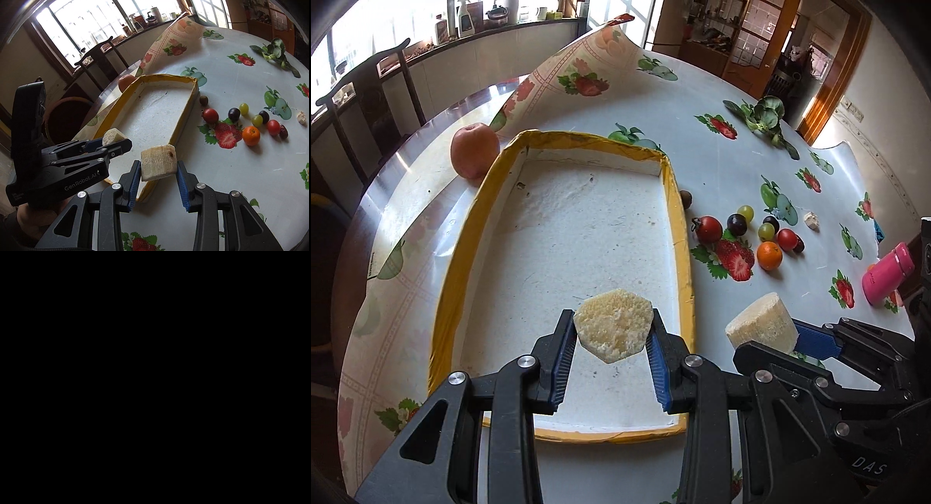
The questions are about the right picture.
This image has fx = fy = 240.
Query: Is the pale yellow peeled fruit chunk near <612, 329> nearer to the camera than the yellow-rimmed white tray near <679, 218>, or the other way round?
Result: The pale yellow peeled fruit chunk
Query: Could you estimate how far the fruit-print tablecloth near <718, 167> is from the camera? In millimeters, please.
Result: 320 mm
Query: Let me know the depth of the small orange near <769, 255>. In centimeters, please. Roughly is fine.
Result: 24 cm
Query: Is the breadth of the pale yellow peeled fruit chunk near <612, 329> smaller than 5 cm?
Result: Yes
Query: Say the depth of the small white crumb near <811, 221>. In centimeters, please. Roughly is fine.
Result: 30 cm
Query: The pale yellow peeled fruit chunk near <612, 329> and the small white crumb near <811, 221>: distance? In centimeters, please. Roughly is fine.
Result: 42 cm
